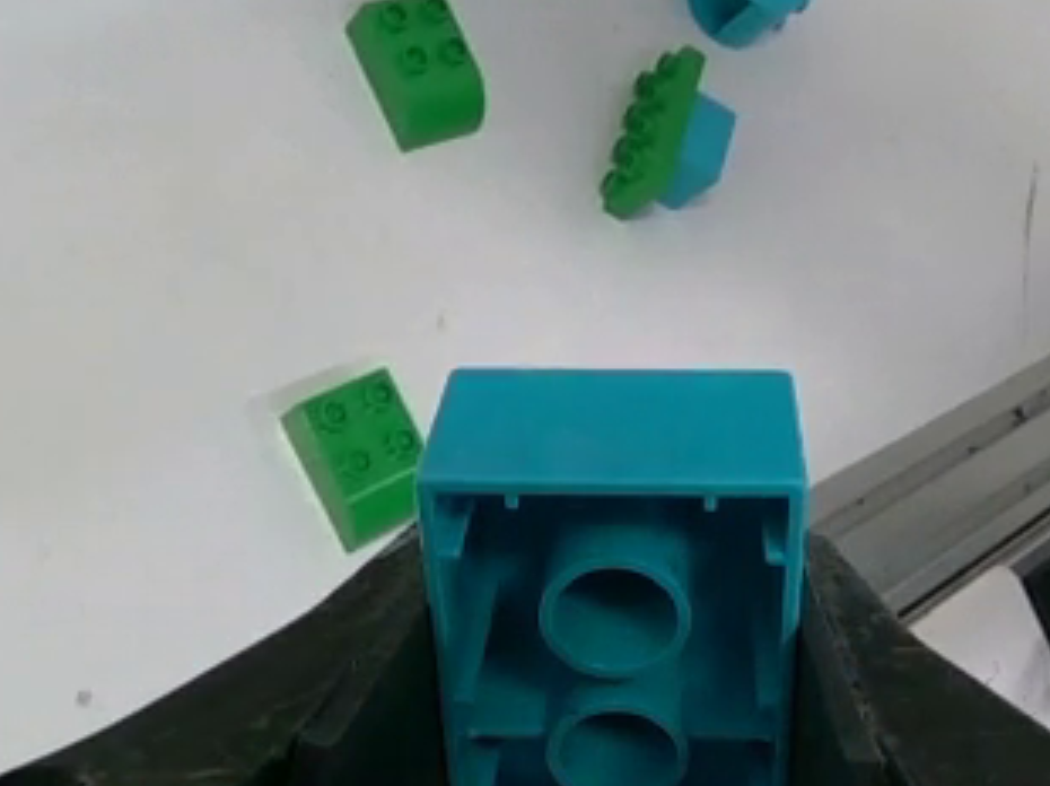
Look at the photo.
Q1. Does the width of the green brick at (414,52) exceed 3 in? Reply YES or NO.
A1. NO

